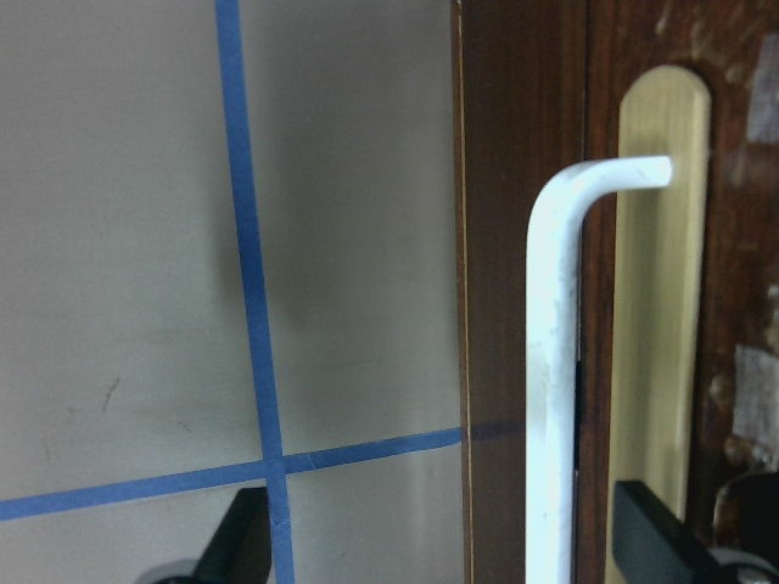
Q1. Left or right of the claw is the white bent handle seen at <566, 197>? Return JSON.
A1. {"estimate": "right"}

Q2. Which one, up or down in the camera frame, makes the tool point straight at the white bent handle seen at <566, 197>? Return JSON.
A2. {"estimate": "up"}

